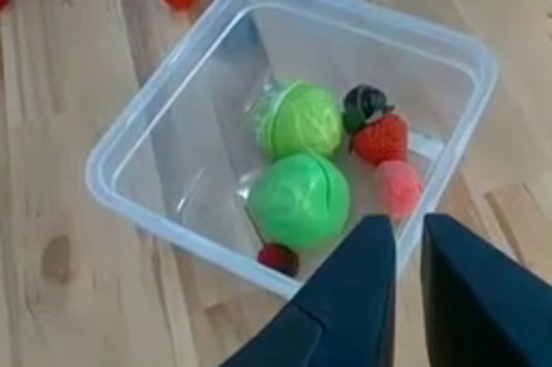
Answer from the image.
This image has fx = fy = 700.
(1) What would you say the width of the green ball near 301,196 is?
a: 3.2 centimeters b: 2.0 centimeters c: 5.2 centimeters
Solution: c
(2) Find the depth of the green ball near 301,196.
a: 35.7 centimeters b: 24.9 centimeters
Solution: a
